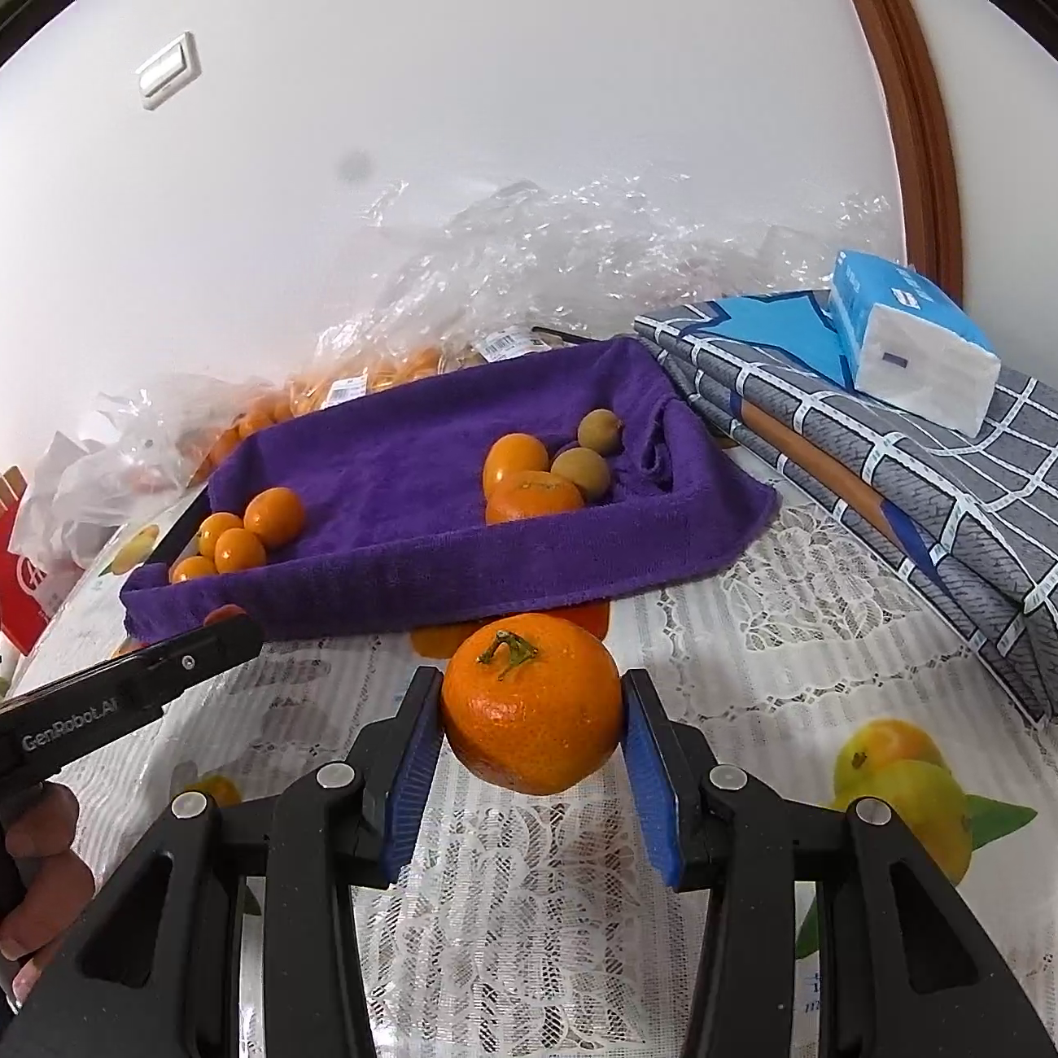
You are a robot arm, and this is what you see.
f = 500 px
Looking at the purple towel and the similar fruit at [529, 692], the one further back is the purple towel.
